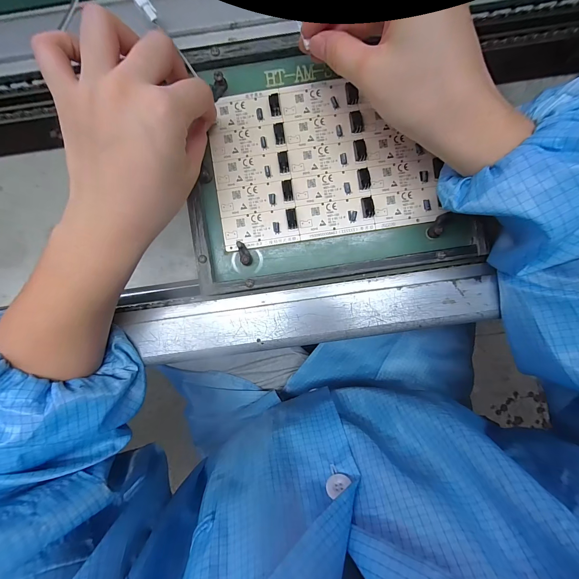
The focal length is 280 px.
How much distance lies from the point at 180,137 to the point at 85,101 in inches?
1.98

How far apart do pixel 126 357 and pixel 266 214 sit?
0.536ft

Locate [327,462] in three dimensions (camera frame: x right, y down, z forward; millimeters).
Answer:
(32, 146, 235)

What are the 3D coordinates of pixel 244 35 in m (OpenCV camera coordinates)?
(-0.037, -0.211, 0.232)

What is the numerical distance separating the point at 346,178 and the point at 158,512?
0.330 meters

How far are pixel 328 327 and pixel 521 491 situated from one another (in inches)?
5.95

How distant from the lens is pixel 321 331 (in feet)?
0.762

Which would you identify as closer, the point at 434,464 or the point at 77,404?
the point at 77,404

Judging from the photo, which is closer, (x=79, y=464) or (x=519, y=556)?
(x=519, y=556)

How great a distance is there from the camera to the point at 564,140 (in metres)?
0.143

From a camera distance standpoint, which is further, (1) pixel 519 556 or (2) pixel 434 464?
(2) pixel 434 464

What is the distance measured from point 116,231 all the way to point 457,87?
0.217 metres

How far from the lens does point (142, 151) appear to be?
0.160 meters

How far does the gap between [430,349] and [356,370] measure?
0.115 m

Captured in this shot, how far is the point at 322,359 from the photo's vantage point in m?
0.443

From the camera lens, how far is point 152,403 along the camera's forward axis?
102.6 cm

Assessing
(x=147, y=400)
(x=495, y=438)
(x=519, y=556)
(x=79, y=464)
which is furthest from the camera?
(x=147, y=400)

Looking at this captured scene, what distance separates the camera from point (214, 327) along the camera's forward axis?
0.765 feet

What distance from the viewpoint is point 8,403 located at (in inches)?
6.52

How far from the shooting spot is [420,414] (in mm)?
238

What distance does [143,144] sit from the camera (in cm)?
15.9

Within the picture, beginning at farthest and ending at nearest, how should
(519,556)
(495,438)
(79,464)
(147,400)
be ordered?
1. (147,400)
2. (495,438)
3. (79,464)
4. (519,556)

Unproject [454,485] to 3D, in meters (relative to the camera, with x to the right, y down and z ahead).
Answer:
(0.117, 0.139, 0.198)
